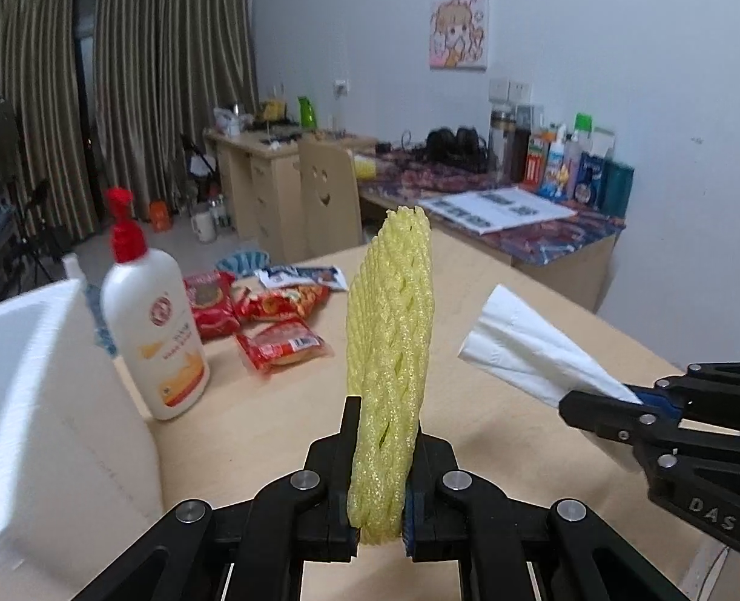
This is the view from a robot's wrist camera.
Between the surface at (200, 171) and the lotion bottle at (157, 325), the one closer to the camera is the lotion bottle at (157, 325).
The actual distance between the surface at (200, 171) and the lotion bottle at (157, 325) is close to 2.76 m.
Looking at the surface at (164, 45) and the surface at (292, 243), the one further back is the surface at (164, 45).
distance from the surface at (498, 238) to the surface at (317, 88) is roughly 1.97 m
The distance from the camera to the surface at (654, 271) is 0.82 m.
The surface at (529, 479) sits 0.24 m from the camera.
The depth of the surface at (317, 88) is 2.06 m.
